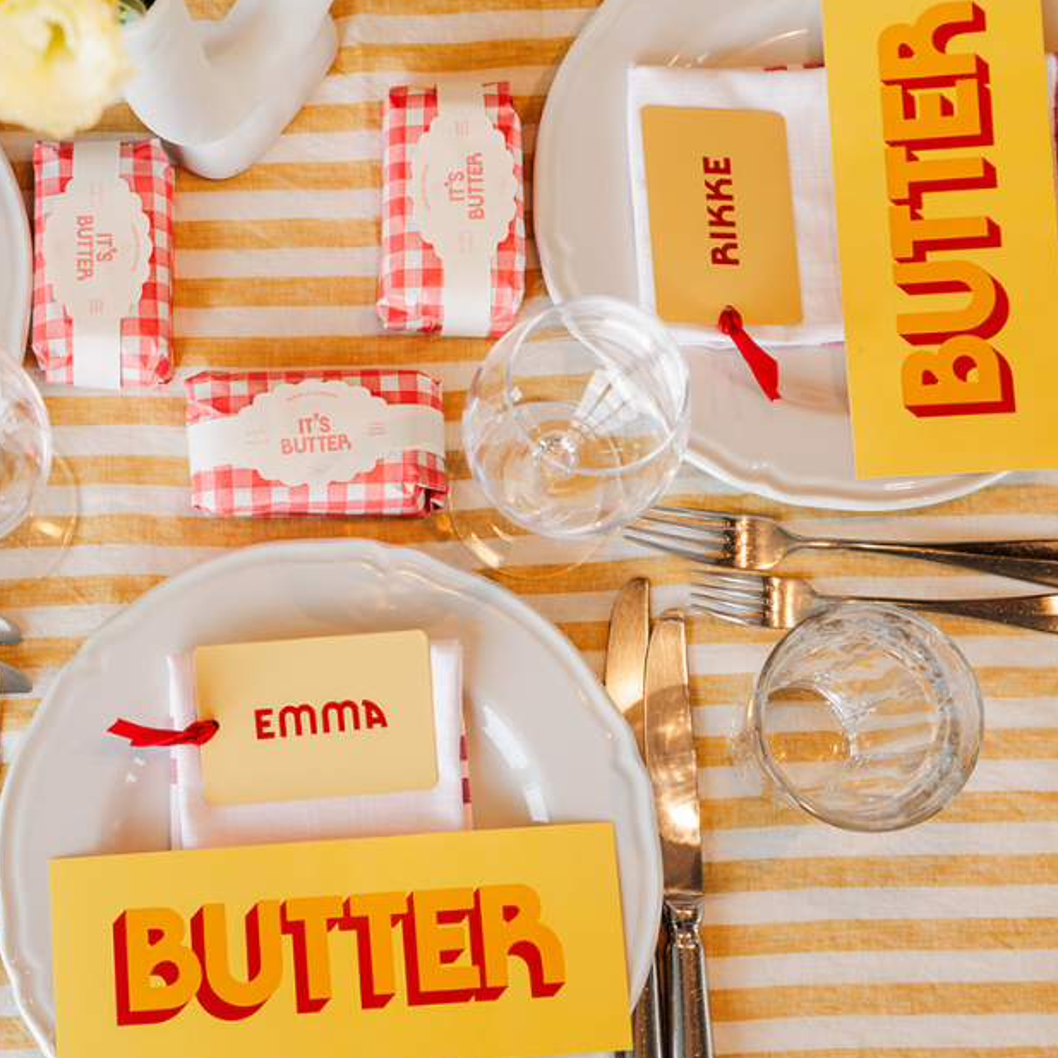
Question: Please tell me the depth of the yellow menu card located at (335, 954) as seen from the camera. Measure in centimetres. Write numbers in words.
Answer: fifty-four centimetres

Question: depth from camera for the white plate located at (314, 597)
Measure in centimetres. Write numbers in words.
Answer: fifty-five centimetres

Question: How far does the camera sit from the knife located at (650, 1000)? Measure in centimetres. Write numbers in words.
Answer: fifty-five centimetres

